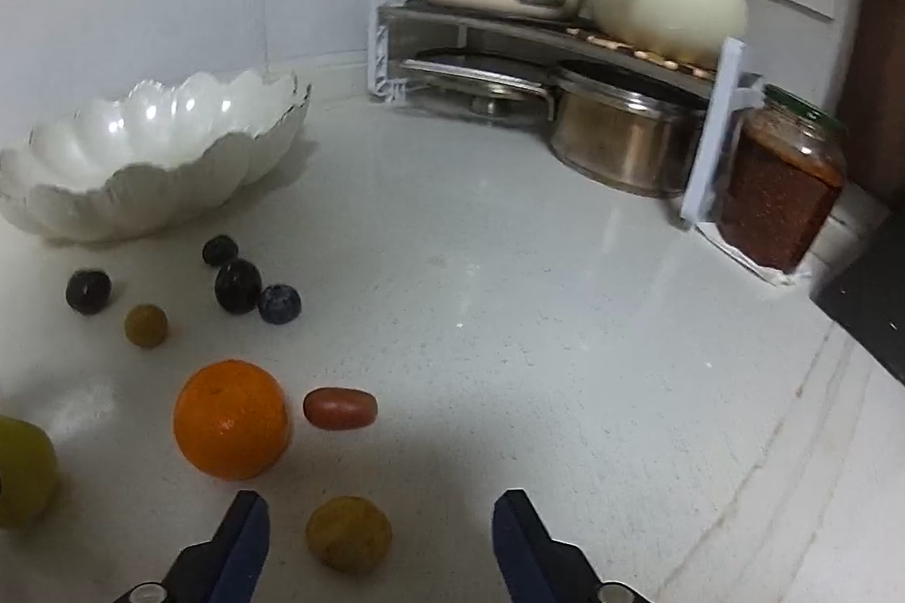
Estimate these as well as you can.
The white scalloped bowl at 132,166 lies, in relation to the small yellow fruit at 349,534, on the left side of it in the image.
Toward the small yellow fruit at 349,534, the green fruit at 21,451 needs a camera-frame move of 12.5 cm to the right, 2.2 cm down and 0.3 cm forward.
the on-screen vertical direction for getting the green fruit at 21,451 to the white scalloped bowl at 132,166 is up
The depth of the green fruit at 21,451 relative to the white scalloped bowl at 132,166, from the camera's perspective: closer.
